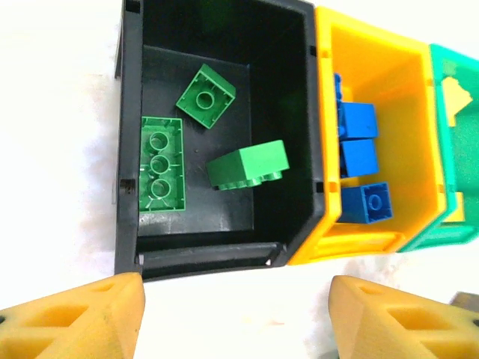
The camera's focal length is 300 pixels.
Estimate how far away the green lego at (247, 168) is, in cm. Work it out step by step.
Actual span ≈ 2.5 cm
Edges: (243, 148), (252, 186)
Span in pixels = sqrt((252 - 243)^2 + (186 - 148)^2) = 39 px
Depth = focal length * actual span / span in pixels = 300 * 2.5 / 39 = 19.2 cm
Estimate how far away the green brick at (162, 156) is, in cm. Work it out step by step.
Actual span ≈ 6.4 cm
Edges: (162, 118), (162, 211)
Span in pixels = 211 - 118 = 93 px
Depth = focal length * actual span / span in pixels = 300 * 6.4 / 93 = 20.6 cm
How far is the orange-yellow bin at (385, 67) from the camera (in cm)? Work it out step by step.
Actual span ≈ 17.9 cm
Edges: (365, 254), (389, 32)
Span in pixels = sqrt((389 - 365)^2 + (254 - 32)^2) = 223 px
Depth = focal length * actual span / span in pixels = 300 * 17.9 / 223 = 24.1 cm
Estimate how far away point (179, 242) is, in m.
0.20
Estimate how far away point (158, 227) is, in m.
0.21
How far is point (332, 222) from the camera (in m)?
0.19
